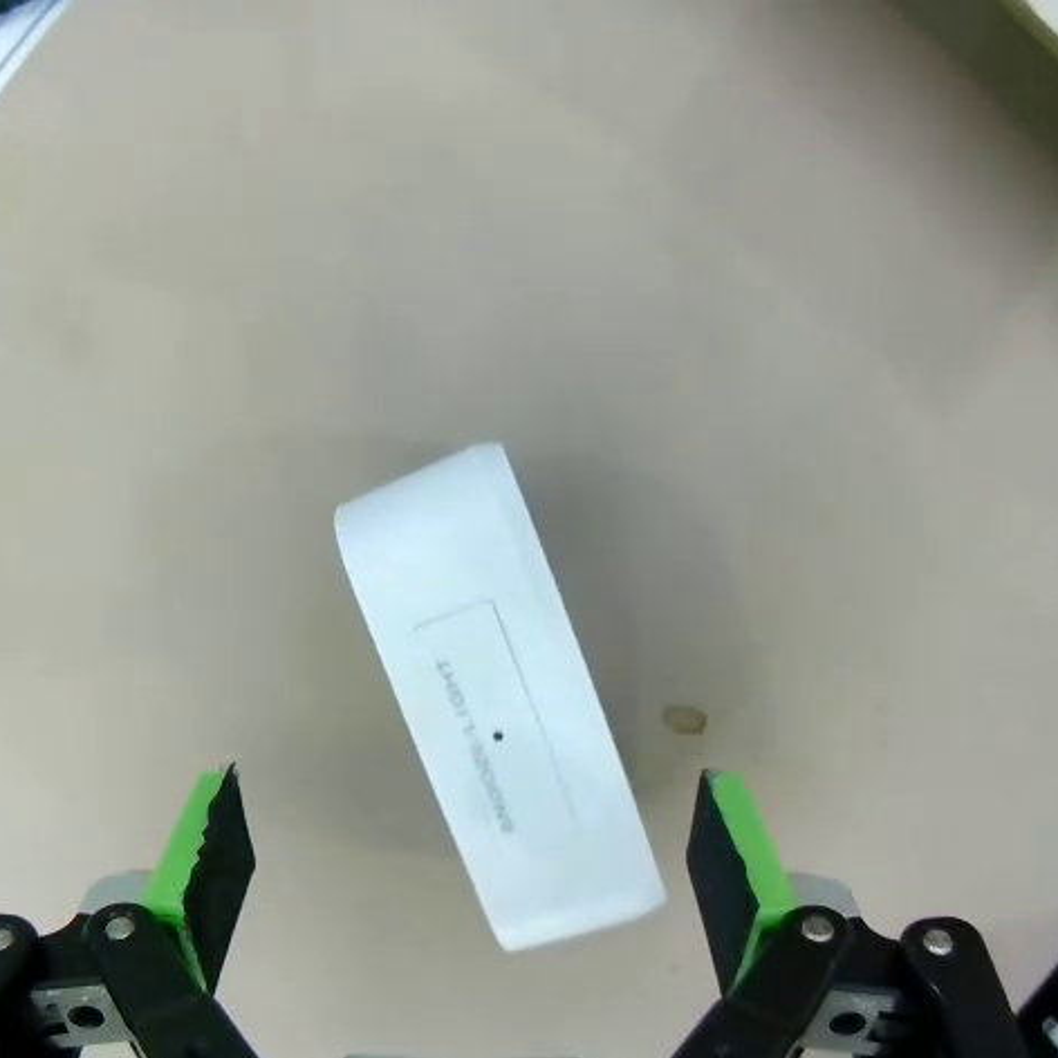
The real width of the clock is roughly 5 centimeters.
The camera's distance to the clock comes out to 19 centimeters.
